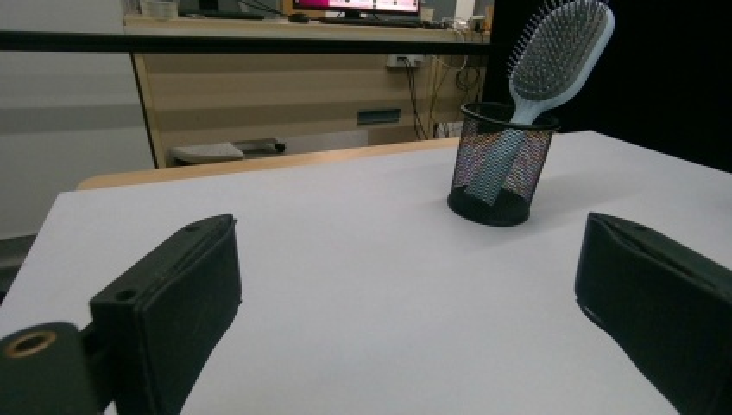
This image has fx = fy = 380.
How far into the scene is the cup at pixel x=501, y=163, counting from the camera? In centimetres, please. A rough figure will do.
roughly 33cm
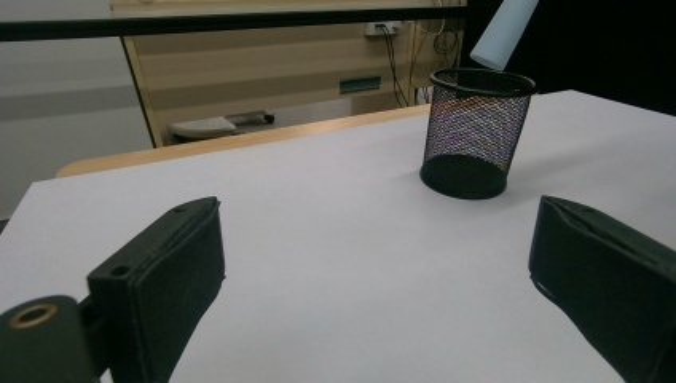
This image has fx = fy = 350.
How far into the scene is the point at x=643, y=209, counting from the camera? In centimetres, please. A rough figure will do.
roughly 30cm
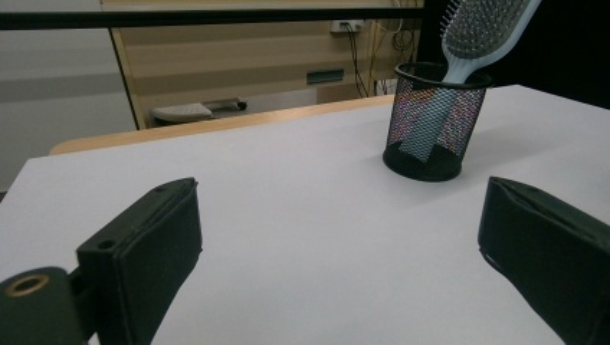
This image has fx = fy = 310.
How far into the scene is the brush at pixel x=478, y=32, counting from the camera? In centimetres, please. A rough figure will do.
roughly 29cm
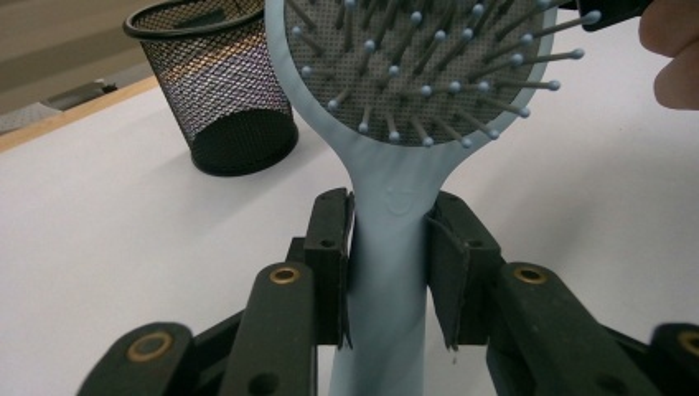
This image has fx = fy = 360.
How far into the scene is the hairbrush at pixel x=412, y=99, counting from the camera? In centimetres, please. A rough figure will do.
roughly 8cm
